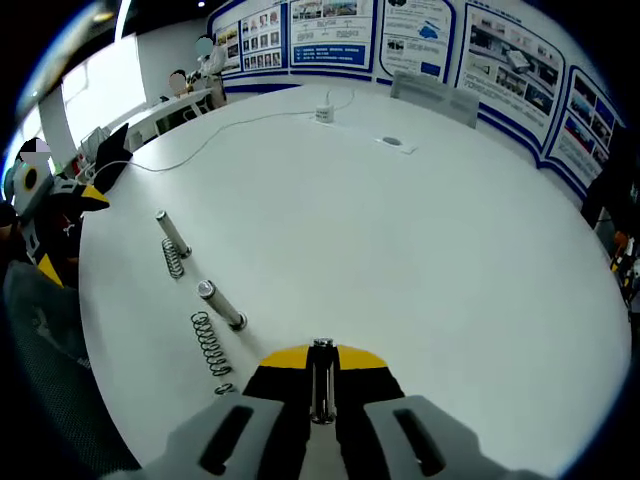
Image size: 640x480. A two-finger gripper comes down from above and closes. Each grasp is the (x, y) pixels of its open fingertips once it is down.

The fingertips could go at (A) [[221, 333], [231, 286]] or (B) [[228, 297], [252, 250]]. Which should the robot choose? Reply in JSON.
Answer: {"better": "A", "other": "finger_hits_object"}

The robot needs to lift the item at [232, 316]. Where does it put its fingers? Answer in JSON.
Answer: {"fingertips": [[208, 325], [240, 292]]}

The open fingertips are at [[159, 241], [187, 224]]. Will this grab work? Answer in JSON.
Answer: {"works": true}

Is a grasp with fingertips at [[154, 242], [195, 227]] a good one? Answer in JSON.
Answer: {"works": true}

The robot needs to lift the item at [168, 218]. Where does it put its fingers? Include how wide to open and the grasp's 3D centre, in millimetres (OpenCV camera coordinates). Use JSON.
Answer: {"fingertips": [[160, 241], [186, 224]], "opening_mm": 34, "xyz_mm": [-151, -13, 171]}

